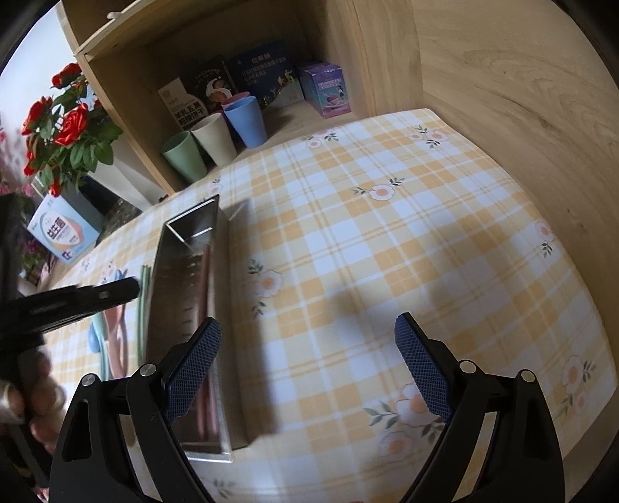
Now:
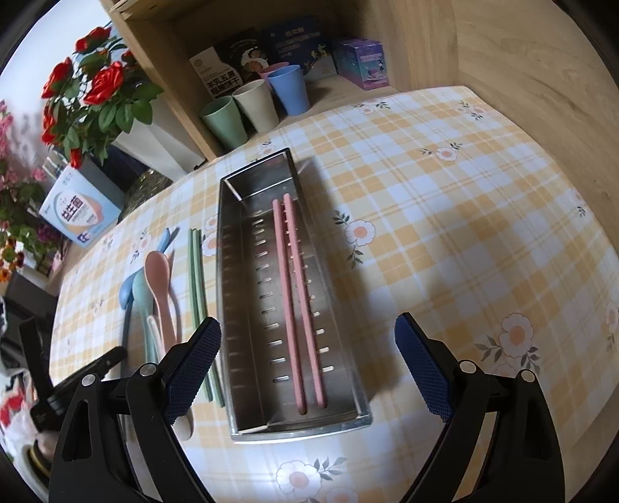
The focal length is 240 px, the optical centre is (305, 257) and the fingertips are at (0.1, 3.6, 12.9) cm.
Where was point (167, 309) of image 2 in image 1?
[116, 337]
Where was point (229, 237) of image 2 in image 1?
[166, 278]
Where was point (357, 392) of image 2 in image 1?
[225, 432]
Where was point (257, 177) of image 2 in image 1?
[198, 219]
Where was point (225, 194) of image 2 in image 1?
[166, 238]
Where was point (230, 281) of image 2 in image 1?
[161, 320]
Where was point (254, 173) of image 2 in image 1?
[196, 216]
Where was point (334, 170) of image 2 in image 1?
[263, 214]
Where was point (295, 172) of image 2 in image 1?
[217, 221]
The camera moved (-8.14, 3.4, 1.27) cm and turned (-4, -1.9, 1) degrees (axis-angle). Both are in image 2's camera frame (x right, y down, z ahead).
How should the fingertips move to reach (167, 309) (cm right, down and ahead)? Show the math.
Match in image 1: (116, 337)
Lens distortion: too large to triangulate
Depth: about 25.2 cm
Right of the camera: about -16.8 cm
Down from the camera: about 6.3 cm
From the fingertips = (right, down, depth) - fingertips = (-16.8, 6.3, 25.2) - (0.1, 3.6, 12.9) = (-16.9, 2.7, 12.3) cm
Is that point where the fingertips would close? no
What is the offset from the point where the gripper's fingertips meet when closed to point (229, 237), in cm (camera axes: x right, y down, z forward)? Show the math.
Match in image 1: (166, 278)
Lens distortion: too large to triangulate
Depth: about 24.0 cm
Right of the camera: about -7.9 cm
Down from the camera: about -2.0 cm
From the fingertips = (right, down, depth) - fingertips = (-7.9, -2.0, 24.0) - (0.1, 3.6, 12.9) = (-8.0, -5.6, 11.1) cm
Is that point where the fingertips would close? no
